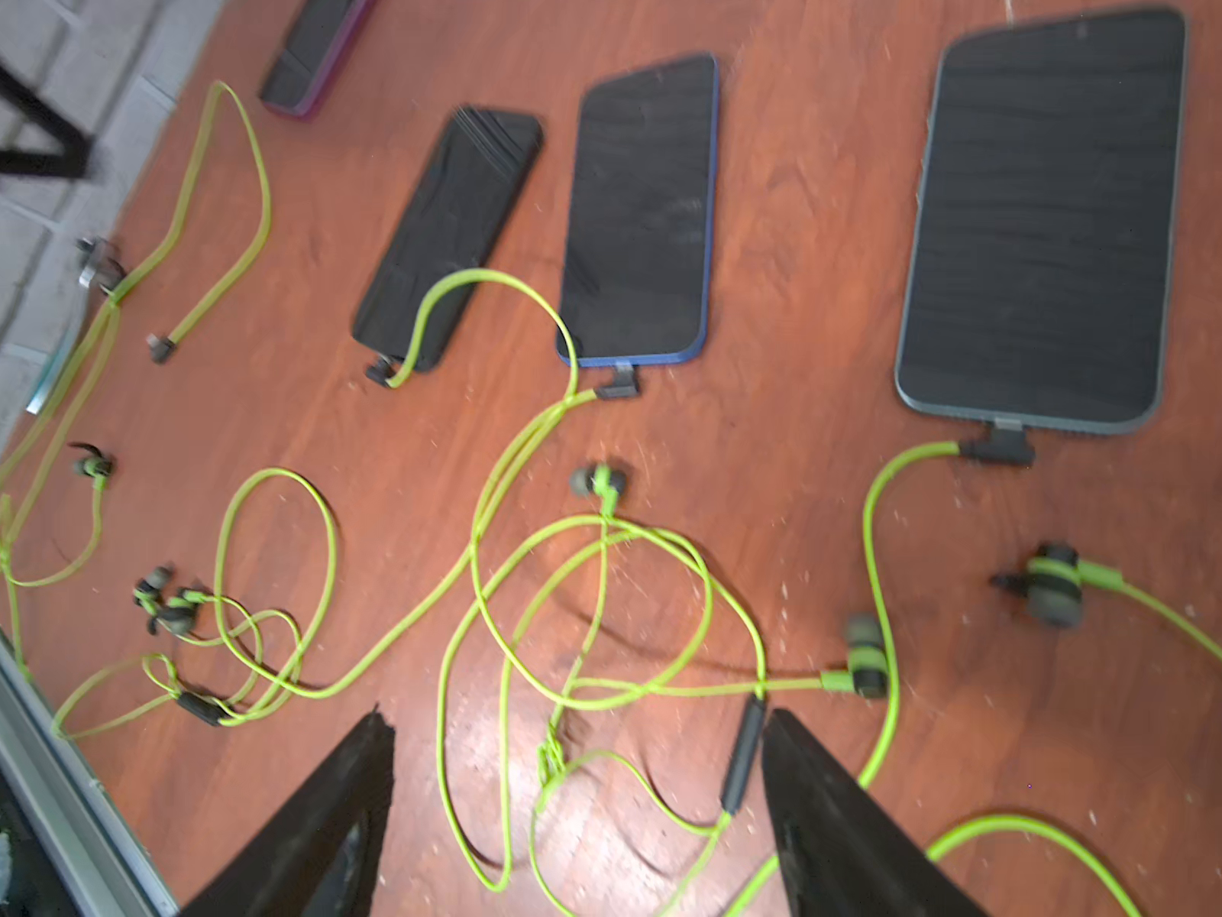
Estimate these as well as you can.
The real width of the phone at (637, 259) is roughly 7 centimetres.
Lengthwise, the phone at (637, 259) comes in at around 15 centimetres.
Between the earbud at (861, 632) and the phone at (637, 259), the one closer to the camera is the earbud.
